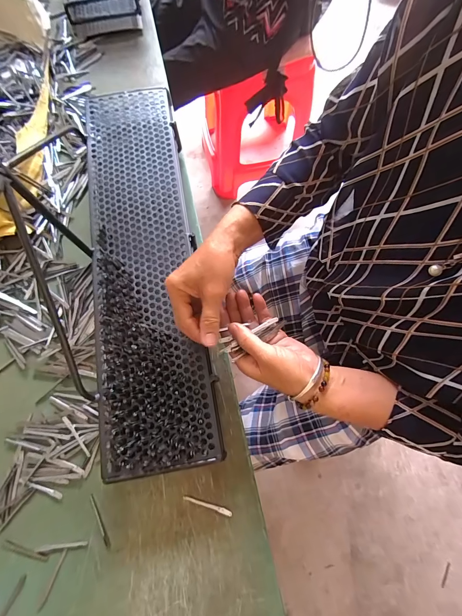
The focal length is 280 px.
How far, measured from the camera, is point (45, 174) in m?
0.521

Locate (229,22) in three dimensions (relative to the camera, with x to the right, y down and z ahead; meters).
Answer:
(-0.004, -0.688, 0.669)

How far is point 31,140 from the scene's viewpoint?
0.503 meters

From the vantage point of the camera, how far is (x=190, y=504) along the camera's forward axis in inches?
14.71

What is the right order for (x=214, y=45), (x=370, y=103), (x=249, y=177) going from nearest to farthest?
(x=370, y=103)
(x=214, y=45)
(x=249, y=177)

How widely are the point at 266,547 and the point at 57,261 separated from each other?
0.531m

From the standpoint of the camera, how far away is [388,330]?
0.954ft

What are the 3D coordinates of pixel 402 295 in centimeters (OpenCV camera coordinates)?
(16.3, -1.2, 26.5)

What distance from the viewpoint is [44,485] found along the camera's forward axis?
0.385m

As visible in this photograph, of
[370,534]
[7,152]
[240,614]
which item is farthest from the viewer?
[370,534]

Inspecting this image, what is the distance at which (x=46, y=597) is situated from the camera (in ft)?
1.153

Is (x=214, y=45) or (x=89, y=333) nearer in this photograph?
(x=89, y=333)

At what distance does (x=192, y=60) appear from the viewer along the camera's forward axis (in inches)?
28.64

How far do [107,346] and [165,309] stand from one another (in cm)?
8.7

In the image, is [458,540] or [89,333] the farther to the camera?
[458,540]

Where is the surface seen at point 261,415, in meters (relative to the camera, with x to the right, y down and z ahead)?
(0.052, 0.187, 0.483)

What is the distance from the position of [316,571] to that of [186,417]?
2.964 ft

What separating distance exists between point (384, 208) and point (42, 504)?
562mm

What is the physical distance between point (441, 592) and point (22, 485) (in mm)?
1239

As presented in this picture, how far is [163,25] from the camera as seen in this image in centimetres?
84.8

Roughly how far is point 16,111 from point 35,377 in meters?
0.530

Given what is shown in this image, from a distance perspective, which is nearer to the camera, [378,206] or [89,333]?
[378,206]

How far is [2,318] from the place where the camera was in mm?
450
